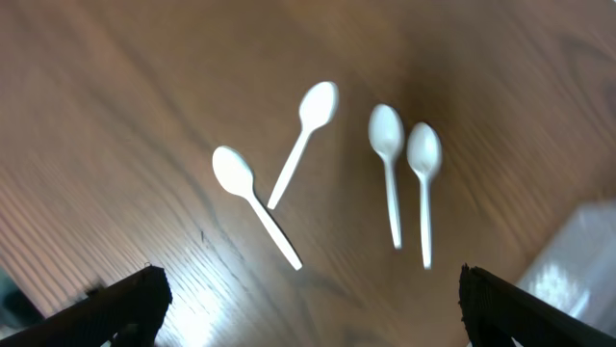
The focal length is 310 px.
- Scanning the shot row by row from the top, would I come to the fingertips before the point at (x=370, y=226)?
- No
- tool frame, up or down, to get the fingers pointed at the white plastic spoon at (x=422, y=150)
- Down
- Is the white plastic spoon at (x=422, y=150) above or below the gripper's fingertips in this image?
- Above
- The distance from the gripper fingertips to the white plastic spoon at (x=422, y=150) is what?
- About 0.322 meters
